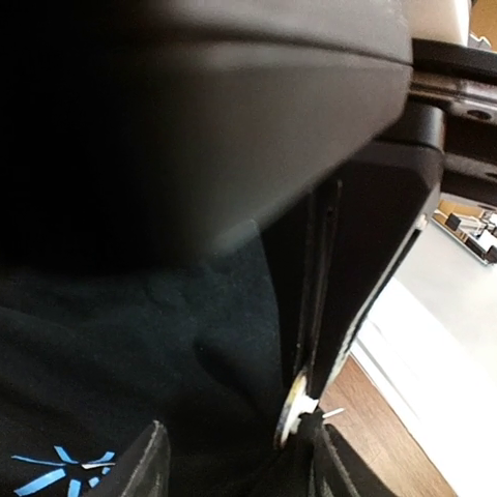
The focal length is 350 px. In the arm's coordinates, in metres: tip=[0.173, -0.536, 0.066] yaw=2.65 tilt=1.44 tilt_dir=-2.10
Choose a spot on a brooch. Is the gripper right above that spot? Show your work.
Brooch: pixel (292, 411)
Where the gripper would land: (208, 487)
Offset right in the image ≈ 0.014 m
Offset up in the image ≈ 0.008 m
Image right, in the arm's axes = (cos(yaw), sin(yaw)) = (cos(2.65), sin(2.65)) = (-0.882, 0.472)
Image up, in the arm's axes = (-sin(yaw), cos(yaw)) = (-0.472, -0.882)
Move = offset right × image right + offset up × image up = 0.014 × (-0.882, 0.472) + 0.008 × (-0.472, -0.882) = (-0.016, 0.000) m
Goal = tip + move = (0.173, -0.536) + (-0.016, 0.000) = (0.157, -0.536) m
Length of the move = √((-0.016)² + 0.000²) = 0.016 m
Lined up (within 0.02 m)? 0.016 < 0.02, so yes
